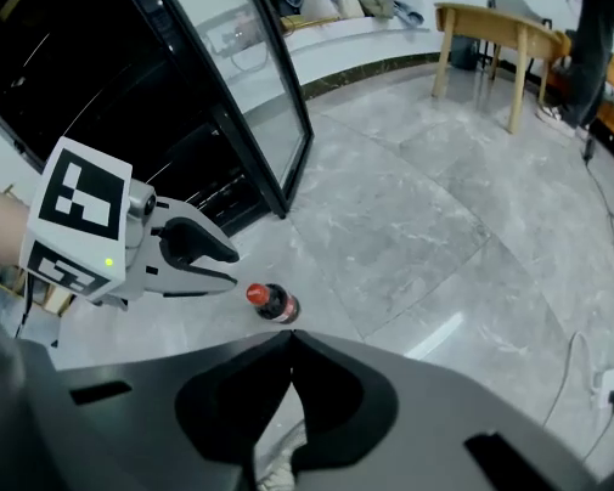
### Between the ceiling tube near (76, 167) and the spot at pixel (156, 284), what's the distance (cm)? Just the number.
Not in the image

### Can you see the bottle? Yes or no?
Yes

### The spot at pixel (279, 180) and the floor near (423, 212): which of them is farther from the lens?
spot at pixel (279, 180)

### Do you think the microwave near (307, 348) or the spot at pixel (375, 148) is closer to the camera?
Microwave not visible

